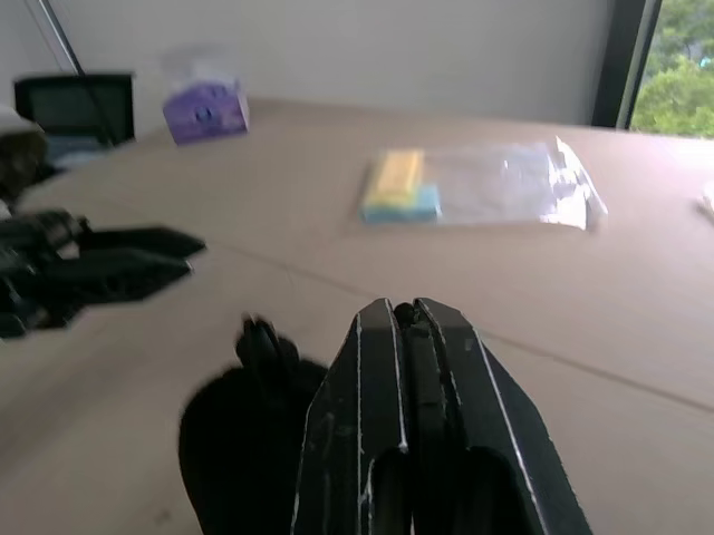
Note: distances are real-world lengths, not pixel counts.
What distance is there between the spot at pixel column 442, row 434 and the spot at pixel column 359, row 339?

It comes to 2.0 centimetres.

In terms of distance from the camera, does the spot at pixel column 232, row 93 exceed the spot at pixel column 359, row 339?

Yes

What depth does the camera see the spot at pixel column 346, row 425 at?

I'd say 6.0 centimetres.

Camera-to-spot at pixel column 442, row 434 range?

Approximately 6.2 centimetres.

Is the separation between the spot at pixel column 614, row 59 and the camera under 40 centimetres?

No

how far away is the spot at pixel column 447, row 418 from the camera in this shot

The spot at pixel column 447, row 418 sits about 6.3 centimetres away.

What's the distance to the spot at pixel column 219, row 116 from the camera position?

Around 73.0 centimetres.

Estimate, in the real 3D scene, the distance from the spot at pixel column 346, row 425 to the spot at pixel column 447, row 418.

Around 1.5 centimetres.

